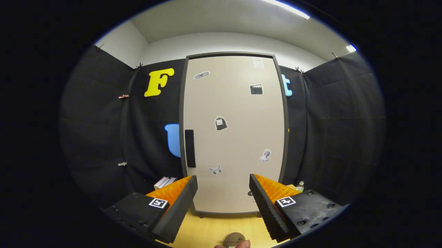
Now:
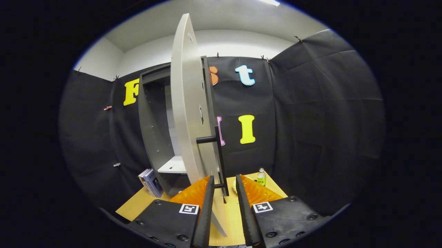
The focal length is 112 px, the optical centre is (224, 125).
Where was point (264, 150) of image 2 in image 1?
[291, 163]
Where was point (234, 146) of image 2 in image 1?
hidden
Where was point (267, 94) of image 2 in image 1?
[301, 107]
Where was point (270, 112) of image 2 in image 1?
[302, 125]
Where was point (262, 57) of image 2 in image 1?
[297, 68]
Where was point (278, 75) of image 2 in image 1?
[312, 89]
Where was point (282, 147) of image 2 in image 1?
[308, 161]
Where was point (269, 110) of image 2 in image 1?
[302, 123]
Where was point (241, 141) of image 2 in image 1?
hidden
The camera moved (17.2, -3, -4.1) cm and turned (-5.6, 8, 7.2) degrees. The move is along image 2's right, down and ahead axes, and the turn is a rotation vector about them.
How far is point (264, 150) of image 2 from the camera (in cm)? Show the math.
In image 1: (291, 163)
Lens distortion: too large to triangulate
Estimated depth ≈ 104.3 cm
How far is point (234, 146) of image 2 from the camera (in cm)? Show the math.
In image 1: hidden, so can't triangulate
Estimated depth ≈ 100.2 cm
